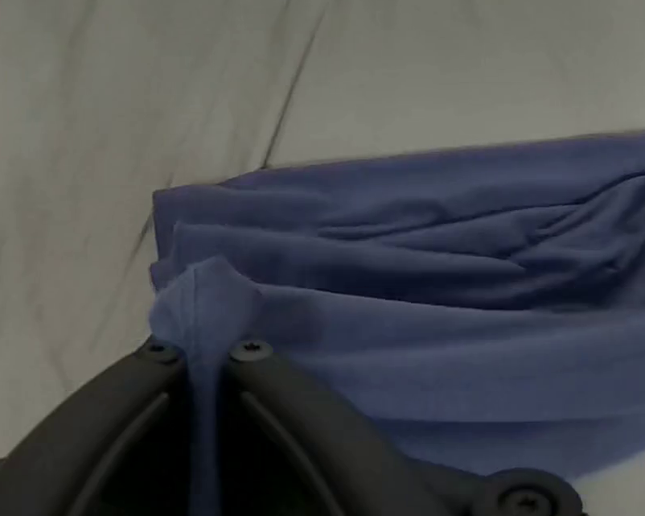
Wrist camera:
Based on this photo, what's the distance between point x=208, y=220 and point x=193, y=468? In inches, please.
4.7 in.
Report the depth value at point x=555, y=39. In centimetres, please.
25.7 cm.
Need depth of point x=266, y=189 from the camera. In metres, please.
0.205 m.
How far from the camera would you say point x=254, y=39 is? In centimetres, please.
24.0 cm.
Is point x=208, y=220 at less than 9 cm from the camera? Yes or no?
No.
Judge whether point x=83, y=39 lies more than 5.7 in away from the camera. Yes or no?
Yes.
